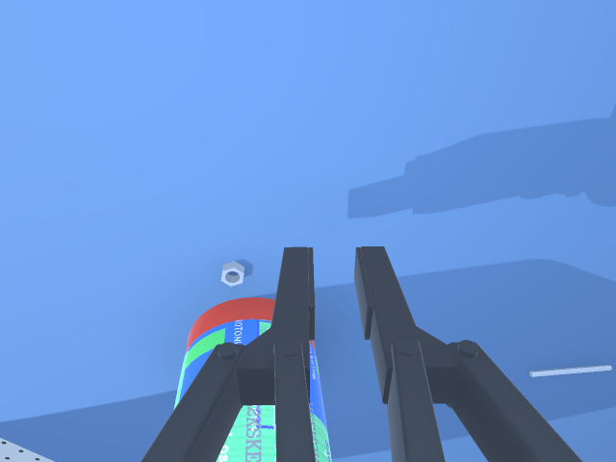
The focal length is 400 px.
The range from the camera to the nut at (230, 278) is 19 cm.
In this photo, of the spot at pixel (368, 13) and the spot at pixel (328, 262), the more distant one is the spot at pixel (328, 262).
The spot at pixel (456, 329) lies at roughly 22 cm from the camera.
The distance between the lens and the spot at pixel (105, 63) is 14 cm.
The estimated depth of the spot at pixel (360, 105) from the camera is 15 cm.
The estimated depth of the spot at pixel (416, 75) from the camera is 15 cm.
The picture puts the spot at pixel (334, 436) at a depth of 27 cm.
